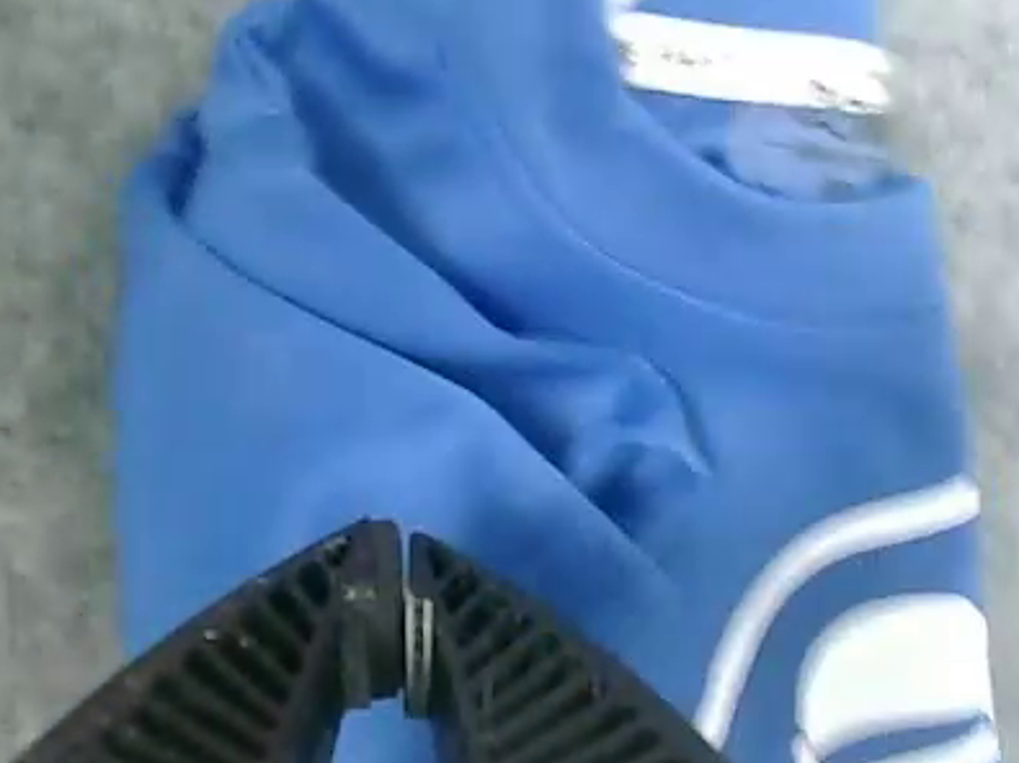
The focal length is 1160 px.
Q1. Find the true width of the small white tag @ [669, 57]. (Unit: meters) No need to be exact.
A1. 0.01 meters

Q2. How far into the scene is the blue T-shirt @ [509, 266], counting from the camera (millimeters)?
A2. 166 millimeters

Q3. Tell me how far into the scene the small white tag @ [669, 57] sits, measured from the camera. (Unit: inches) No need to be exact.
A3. 7 inches

